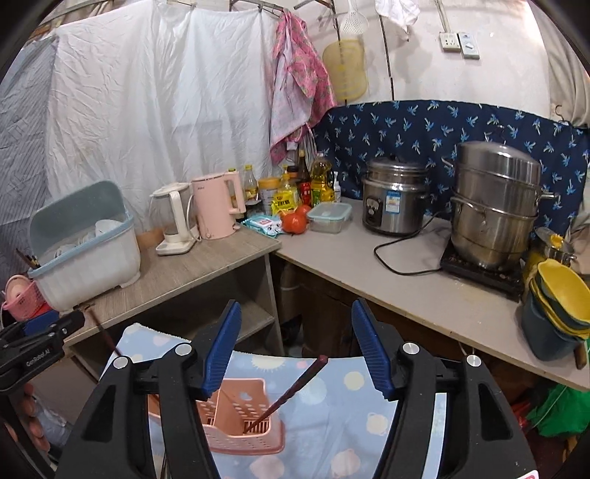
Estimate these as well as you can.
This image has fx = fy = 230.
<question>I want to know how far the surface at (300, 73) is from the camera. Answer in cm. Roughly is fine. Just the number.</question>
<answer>90</answer>
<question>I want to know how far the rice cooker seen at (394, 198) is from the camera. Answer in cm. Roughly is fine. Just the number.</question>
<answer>71</answer>
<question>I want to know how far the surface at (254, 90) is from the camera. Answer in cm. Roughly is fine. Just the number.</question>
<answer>90</answer>
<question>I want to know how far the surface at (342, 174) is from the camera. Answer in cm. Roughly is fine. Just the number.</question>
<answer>124</answer>
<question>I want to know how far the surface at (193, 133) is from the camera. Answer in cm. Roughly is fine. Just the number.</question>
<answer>80</answer>
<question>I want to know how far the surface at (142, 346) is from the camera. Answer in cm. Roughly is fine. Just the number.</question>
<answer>41</answer>
